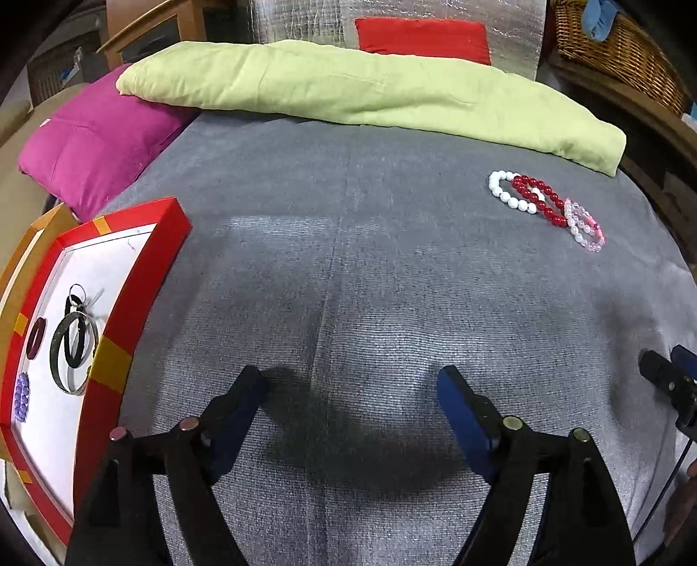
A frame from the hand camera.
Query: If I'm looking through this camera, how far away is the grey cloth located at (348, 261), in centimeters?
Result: About 15.8 cm
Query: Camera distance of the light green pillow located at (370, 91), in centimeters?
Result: About 25.9 cm
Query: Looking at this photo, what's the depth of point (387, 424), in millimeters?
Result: About 104 mm
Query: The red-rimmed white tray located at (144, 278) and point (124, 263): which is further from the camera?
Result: Point (124, 263)
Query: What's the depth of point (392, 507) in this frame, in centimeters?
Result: About 8.3 cm
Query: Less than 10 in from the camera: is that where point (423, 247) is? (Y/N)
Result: Y
